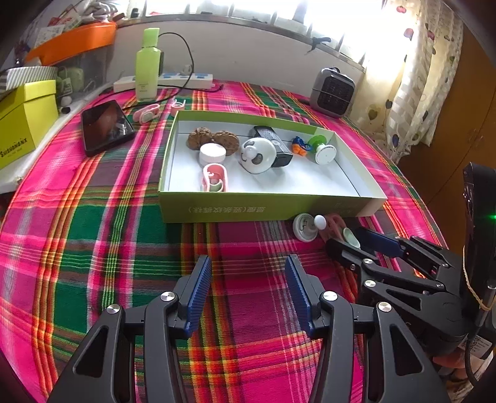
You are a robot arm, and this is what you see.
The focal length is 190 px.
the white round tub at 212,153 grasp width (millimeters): 28
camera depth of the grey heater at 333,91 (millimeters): 395
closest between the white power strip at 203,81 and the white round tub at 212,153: white round tub
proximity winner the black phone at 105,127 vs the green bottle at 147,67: black phone
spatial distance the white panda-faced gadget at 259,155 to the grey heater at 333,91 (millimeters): 390
